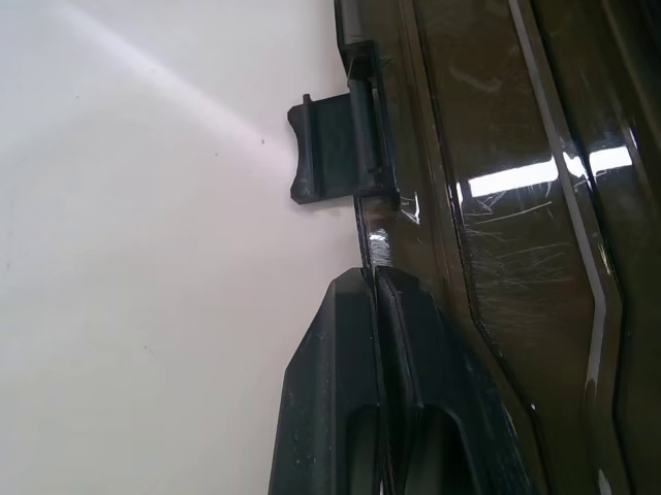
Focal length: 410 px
range to the spot at (571, 74)	11 cm
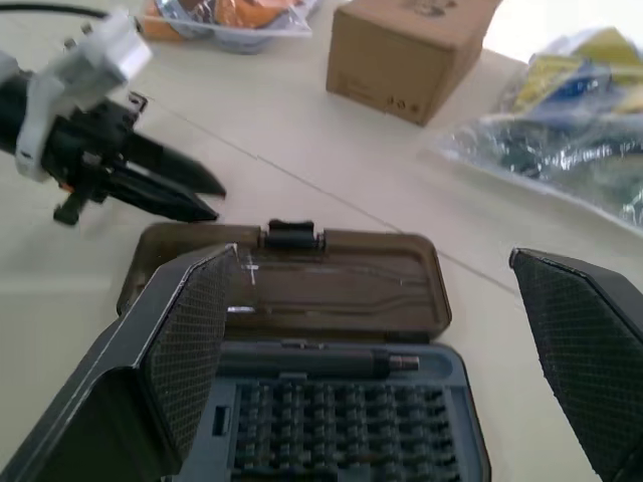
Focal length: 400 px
range to the spot at (442, 314)	27 cm
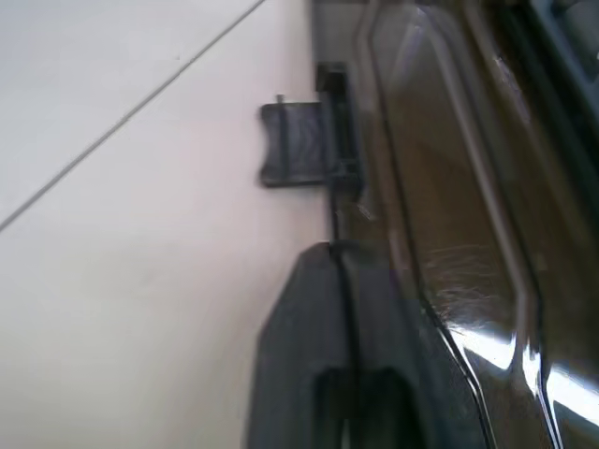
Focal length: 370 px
range to the spot at (490, 398)	9 cm
